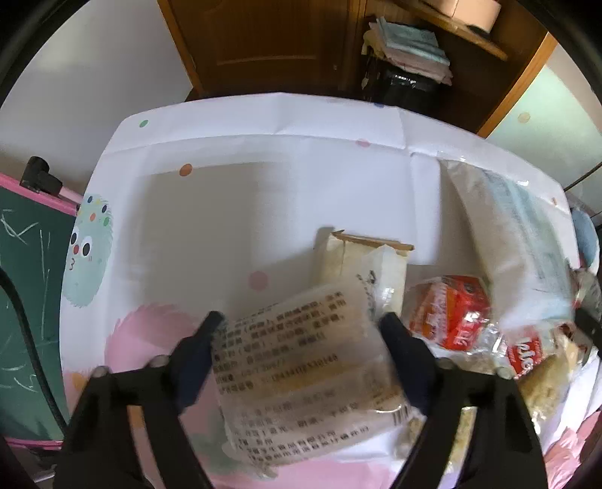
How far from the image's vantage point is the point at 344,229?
15.3cm

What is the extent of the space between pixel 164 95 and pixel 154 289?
117.7cm

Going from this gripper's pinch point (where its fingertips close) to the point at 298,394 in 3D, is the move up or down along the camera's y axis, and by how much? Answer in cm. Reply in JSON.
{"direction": "down", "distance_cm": 1.7}

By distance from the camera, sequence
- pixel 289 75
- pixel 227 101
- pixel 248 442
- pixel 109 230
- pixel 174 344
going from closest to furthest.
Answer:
1. pixel 248 442
2. pixel 174 344
3. pixel 109 230
4. pixel 227 101
5. pixel 289 75

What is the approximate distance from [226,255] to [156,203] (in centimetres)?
8.2

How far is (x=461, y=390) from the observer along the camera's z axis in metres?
0.052

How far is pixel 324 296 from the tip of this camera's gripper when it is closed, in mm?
37

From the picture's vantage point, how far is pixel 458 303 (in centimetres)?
10.8

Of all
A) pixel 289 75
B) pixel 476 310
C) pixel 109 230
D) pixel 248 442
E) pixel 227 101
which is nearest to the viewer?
pixel 248 442

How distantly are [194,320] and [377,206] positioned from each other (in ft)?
0.491

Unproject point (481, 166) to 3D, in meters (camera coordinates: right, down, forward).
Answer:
(0.182, -0.089, 0.166)

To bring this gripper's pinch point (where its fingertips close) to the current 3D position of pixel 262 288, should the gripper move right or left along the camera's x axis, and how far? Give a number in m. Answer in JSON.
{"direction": "left", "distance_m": 0.023}

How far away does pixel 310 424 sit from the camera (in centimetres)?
7.0

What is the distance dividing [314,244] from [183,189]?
4.46 inches

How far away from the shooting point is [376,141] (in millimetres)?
169

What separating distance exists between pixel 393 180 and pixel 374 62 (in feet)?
2.834

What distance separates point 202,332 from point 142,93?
111.4 cm

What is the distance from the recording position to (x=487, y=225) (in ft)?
0.398

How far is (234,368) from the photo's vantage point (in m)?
0.085

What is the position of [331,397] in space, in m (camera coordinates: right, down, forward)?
(0.012, 0.053, 0.074)

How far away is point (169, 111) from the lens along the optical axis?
189 mm

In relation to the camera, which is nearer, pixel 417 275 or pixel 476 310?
pixel 476 310

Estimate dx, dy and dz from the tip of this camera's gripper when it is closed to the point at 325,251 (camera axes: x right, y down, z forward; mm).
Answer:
(16, -37, 11)

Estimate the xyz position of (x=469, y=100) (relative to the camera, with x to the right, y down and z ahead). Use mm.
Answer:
(545, -495, 460)

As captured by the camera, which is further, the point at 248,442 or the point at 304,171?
the point at 304,171

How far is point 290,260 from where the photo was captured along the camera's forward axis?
0.486ft

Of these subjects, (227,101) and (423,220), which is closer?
(423,220)
